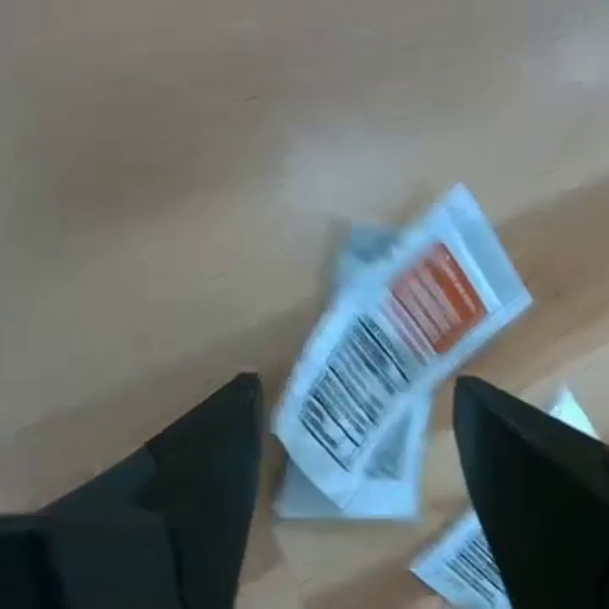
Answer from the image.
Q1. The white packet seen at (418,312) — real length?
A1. About 6.2 centimetres, I think.

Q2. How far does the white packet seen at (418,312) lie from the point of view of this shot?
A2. I'd say 11.4 centimetres.

